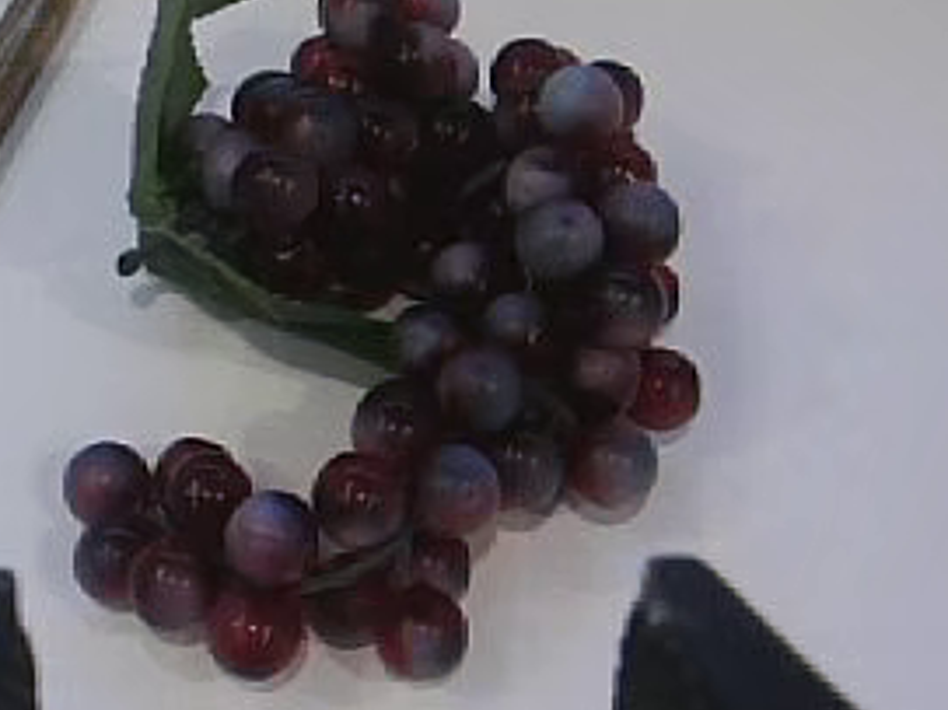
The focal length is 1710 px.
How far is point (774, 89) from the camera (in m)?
0.47
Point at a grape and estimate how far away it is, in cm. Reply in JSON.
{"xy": [271, 529], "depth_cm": 33.2}
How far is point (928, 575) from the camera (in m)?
0.38
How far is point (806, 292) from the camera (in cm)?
42.4
